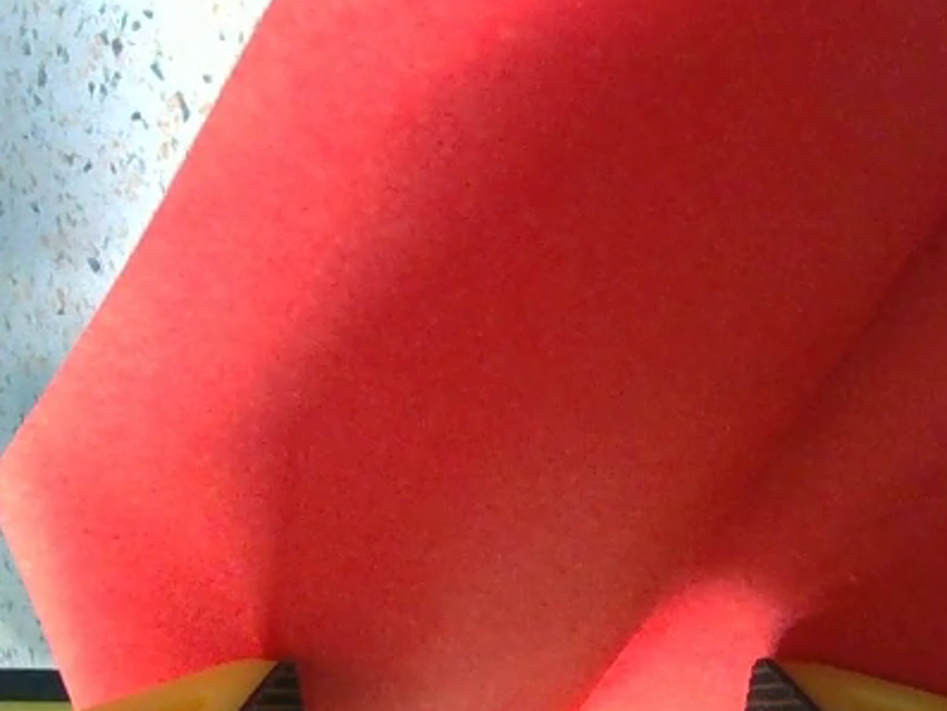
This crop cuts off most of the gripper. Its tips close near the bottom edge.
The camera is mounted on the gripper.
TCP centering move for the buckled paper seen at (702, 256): Right: 1.4 centimeters, up: 4.6 centimeters.
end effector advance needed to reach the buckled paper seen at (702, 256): 0.5 centimeters.
